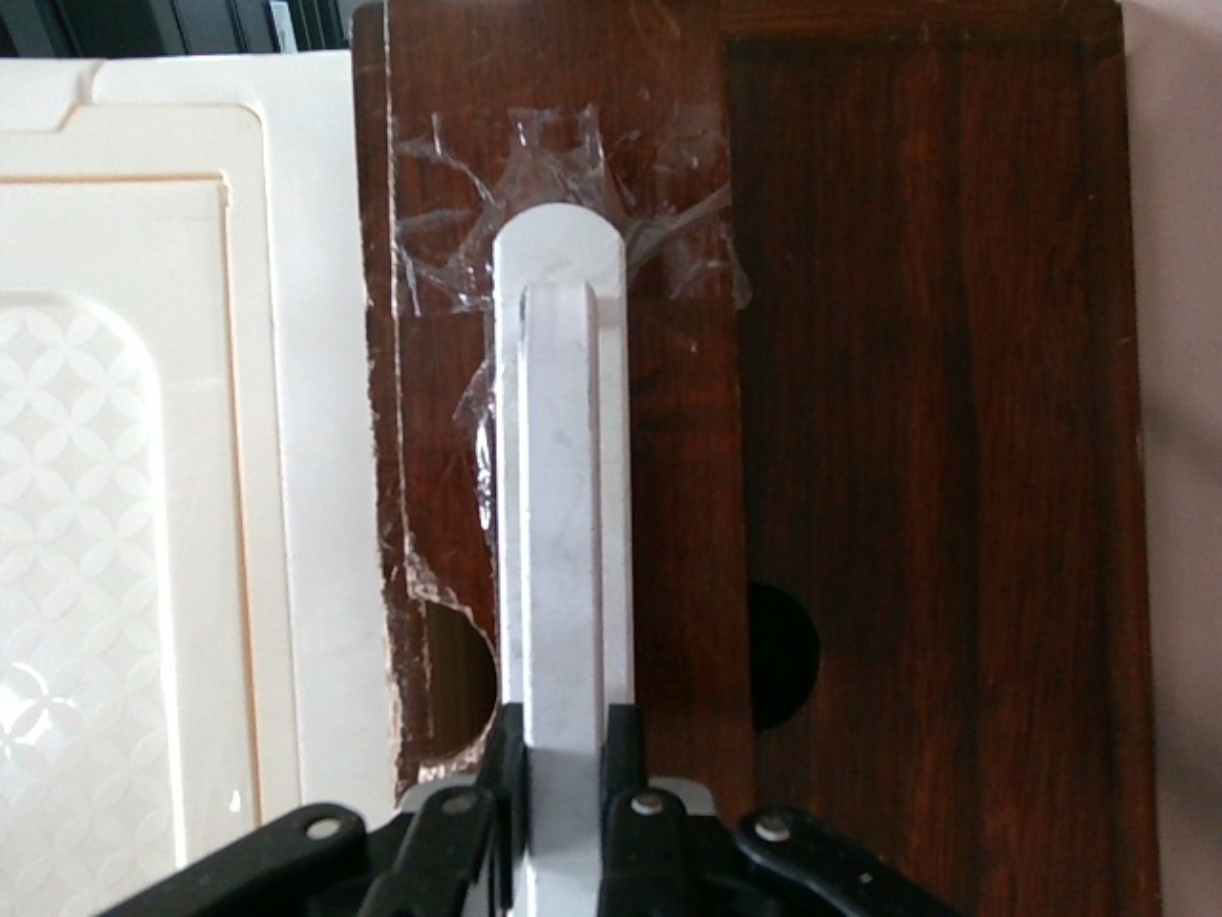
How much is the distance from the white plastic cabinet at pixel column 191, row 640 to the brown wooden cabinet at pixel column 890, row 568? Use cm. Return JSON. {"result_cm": 19.5}
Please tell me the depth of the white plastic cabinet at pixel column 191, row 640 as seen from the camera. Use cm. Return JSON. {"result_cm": 20.8}
